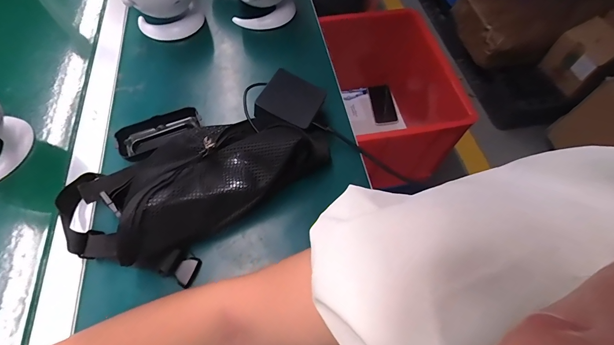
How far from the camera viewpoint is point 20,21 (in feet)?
3.055

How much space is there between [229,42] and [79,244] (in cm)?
40.7

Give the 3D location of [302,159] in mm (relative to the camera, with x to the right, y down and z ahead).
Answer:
(-6, -16, 374)

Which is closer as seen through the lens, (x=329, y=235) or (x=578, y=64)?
(x=329, y=235)

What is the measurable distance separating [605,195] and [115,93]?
1.874 feet

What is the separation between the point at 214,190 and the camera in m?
0.344

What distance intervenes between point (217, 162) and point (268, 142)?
6.1 cm

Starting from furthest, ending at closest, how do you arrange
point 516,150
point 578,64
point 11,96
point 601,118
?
1. point 516,150
2. point 578,64
3. point 601,118
4. point 11,96

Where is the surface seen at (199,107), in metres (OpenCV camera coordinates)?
(-0.186, -0.112, 0.527)

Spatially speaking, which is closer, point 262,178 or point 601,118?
point 262,178

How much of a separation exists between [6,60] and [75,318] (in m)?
0.903

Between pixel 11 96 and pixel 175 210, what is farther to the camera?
pixel 11 96

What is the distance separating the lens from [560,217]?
179 mm

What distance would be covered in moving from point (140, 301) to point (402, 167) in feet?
2.439

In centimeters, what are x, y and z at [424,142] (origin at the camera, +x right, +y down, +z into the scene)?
(30.6, -8.0, 81.6)

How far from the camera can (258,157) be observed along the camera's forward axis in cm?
34.6

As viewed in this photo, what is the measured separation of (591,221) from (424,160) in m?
0.726

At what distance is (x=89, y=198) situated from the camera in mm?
361

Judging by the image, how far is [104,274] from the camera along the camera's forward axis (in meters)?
0.349

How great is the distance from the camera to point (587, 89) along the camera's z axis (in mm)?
1253

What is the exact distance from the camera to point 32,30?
982 millimetres

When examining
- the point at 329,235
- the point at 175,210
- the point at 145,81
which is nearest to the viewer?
the point at 329,235

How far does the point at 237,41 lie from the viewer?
21.99 inches
